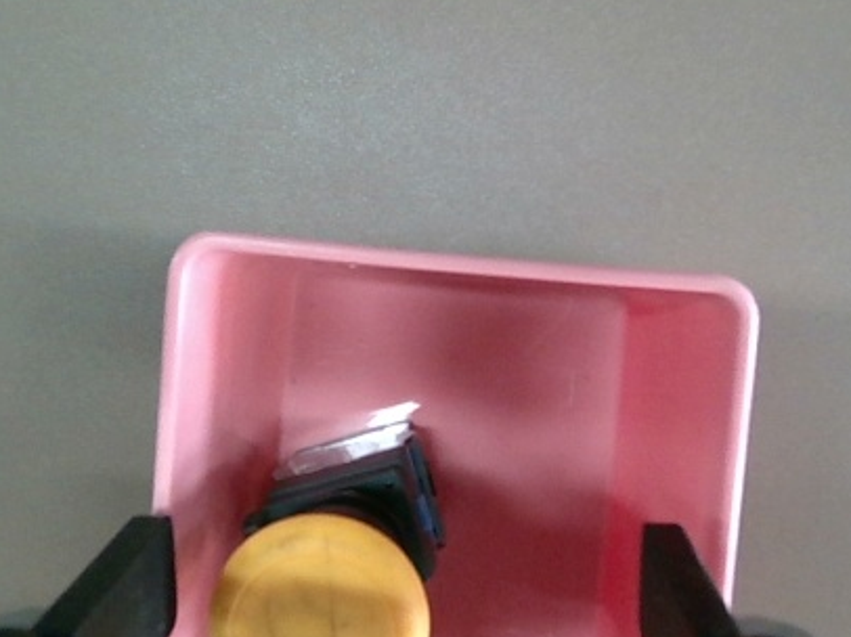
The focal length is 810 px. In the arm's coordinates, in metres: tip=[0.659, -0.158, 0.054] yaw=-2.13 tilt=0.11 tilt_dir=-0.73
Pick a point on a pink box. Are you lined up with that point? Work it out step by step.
Pink box: at (581, 392)
Spot straight below the gripper: (415, 543)
Offset right in the image ≈ 0.043 m
Offset up in the image ≈ 0.020 m
Image right, in the arm's axes = (cos(yaw), sin(yaw)) = (cos(-2.13), sin(-2.13)) = (-0.531, -0.848)
Image up, in the arm's axes = (-sin(yaw), cos(yaw)) = (0.848, -0.531)
Move = offset right × image right + offset up × image up = 0.043 × (-0.531, -0.848) + 0.020 × (0.848, -0.531) = (-0.006, -0.047) m
Target = tip + move = (0.659, -0.158) + (-0.006, -0.047) = (0.653, -0.205) m
Distance to move = √((-0.006)² + (-0.047)²) = 0.047 m
Lined up (within 0.02 m)? 0.047 ≥ 0.02, so no
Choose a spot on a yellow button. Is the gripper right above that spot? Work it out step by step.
Yellow button: at (321, 612)
Spot straight below the gripper: (415, 543)
Offset right in the image ≈ -0.015 m
Offset up in the image ≈ -0.004 m
Image right, in the arm's axes = (cos(yaw), sin(yaw)) = (cos(-2.13), sin(-2.13)) = (-0.531, -0.848)
Image up, in the arm's axes = (-sin(yaw), cos(yaw)) = (0.848, -0.531)
Move = offset right × image right + offset up × image up = -0.015 × (-0.531, -0.848) + (-0.004) × (0.848, -0.531) = (0.005, 0.015) m
Target = tip + move = (0.659, -0.158) + (0.005, 0.015) = (0.664, -0.143) m
Distance to move = √(0.005² + 0.015²) = 0.016 m
Lined up (within 0.02 m)? 0.016 < 0.02, so yes
